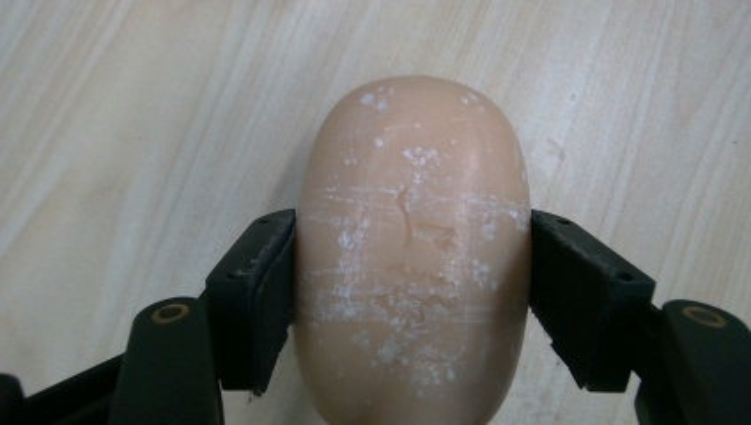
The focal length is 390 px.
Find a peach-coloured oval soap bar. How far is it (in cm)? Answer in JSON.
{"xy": [413, 257], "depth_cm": 7.6}
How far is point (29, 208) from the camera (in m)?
0.125
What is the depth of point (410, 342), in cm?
7.4
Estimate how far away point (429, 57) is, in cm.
13.5
